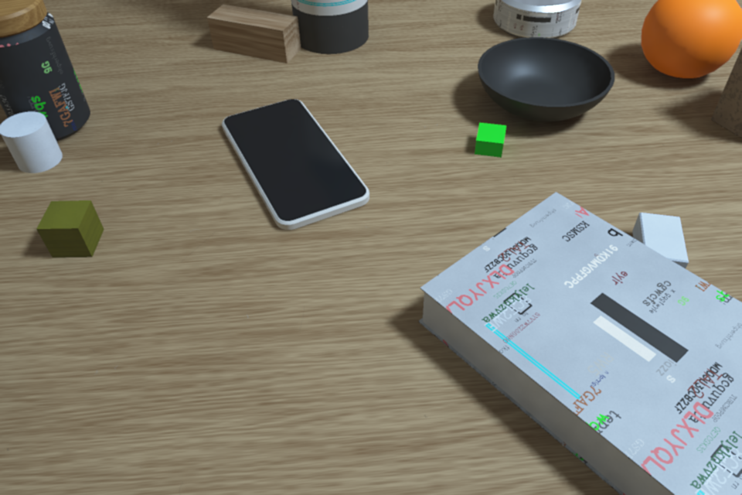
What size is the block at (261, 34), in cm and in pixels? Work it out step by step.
Real size ≈ 8.9 cm
Opposite edges: (209, 26), (299, 41)
Apparent size = √((299 − 209)² + (41 − 26)²) = 91 px
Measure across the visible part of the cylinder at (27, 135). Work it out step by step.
Real size ≈ 4.7 cm
Opposite edges: (17, 114), (45, 170)
Apparent size = √((45 − 17)² + (170 − 114)²) = 63 px
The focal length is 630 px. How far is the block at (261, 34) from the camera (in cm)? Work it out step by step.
Distance = focal length × real size ÷ apparent size = 630 × 8.9 ÷ 91 = 61.6 cm
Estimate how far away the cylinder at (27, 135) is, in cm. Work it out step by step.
Distance = focal length × real size ÷ apparent size = 630 × 4.7 ÷ 63 = 47.0 cm
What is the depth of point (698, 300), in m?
0.355
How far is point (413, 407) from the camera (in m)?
0.348
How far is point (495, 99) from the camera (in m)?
0.519
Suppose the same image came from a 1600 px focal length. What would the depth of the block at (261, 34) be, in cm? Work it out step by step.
Distance = focal length × real size ÷ apparent size = 1600 × 8.9 ÷ 91 = 156.5 cm
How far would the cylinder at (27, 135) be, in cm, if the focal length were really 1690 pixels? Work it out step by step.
Distance = focal length × real size ÷ apparent size = 1690 × 4.7 ÷ 63 = 126.1 cm
